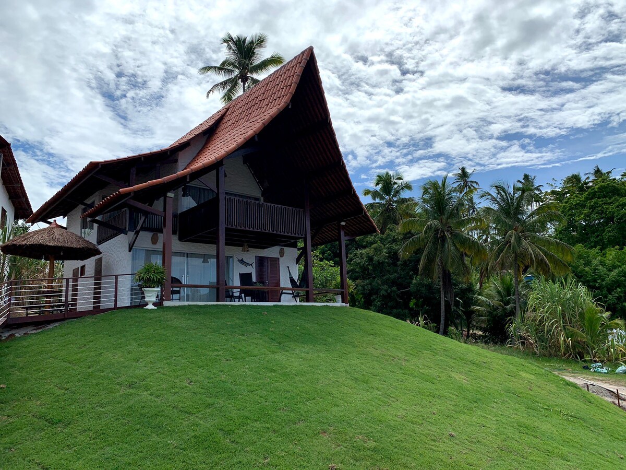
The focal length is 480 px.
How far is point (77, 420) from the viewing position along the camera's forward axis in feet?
22.3

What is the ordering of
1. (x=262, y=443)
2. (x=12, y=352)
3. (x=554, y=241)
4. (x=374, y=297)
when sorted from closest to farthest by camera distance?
1. (x=262, y=443)
2. (x=12, y=352)
3. (x=554, y=241)
4. (x=374, y=297)

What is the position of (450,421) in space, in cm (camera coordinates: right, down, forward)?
(239, 322, 830)

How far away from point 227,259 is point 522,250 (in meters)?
18.2

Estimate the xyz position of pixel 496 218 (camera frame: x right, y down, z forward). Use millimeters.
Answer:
(11302, -1045, 29609)

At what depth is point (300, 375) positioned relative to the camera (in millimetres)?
8992

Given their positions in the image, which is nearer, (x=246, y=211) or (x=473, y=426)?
(x=473, y=426)

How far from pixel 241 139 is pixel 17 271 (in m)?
14.7

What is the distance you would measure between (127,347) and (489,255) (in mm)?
25942

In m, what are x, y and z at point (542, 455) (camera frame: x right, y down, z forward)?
(3.73, 3.57, 7.79)

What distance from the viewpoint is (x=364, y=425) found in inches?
291

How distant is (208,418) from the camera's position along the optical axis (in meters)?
6.95

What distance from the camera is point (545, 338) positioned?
72.3 feet

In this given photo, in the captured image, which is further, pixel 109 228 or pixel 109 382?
pixel 109 228

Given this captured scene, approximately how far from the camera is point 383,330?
14211 millimetres

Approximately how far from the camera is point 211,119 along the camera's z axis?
18812mm

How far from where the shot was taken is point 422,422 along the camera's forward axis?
791 cm

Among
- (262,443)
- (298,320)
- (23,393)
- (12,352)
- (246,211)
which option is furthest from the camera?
(246,211)

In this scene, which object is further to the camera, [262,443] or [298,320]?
[298,320]

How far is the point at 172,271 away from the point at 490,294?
2282 cm

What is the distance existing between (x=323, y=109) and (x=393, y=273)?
1920 cm

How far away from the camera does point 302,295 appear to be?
20266 mm

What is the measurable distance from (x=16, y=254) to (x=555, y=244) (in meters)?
26.6
